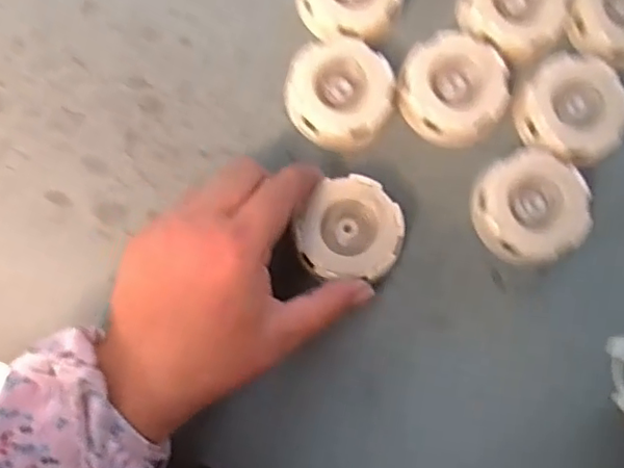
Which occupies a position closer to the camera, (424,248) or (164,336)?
(164,336)

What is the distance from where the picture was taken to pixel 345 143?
35.5cm

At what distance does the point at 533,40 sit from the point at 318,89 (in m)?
0.134

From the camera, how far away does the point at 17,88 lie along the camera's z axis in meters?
0.373

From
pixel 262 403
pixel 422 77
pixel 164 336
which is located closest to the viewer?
pixel 164 336

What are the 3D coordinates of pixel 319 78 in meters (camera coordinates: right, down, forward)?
(0.005, -0.090, 0.357)

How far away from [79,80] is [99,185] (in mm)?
71

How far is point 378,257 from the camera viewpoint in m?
0.339

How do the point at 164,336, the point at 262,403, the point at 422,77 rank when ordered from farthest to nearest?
the point at 422,77, the point at 262,403, the point at 164,336

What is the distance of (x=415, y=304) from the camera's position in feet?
1.154

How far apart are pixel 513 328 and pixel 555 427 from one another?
0.057 metres

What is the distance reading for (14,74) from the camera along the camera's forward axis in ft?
1.228

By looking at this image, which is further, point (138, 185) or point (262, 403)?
point (138, 185)

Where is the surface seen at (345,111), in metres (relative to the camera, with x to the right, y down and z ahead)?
(0.020, -0.071, 0.356)

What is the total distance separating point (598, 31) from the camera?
37.3cm

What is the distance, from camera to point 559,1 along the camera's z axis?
1.215 ft

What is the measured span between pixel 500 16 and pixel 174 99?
0.206m

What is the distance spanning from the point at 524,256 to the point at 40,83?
304 mm

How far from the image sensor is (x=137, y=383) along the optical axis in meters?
0.276

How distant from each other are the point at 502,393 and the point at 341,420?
0.297 ft

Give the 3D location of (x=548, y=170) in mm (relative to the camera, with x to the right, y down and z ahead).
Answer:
(133, -36, 346)

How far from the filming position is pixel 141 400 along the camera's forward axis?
10.88 inches

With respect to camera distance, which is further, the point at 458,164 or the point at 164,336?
the point at 458,164
